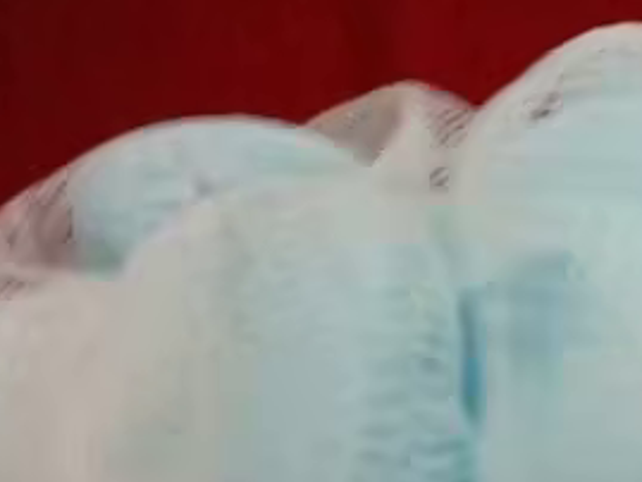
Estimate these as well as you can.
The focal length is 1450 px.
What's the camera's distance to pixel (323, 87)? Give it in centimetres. 23.3 cm
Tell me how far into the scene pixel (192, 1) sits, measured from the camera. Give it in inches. 9.3 in
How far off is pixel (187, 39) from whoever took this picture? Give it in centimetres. 23.6 cm
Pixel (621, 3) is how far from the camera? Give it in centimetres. 23.0 cm
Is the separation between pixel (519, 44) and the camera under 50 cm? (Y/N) Y
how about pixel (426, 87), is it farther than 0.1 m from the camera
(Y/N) Y
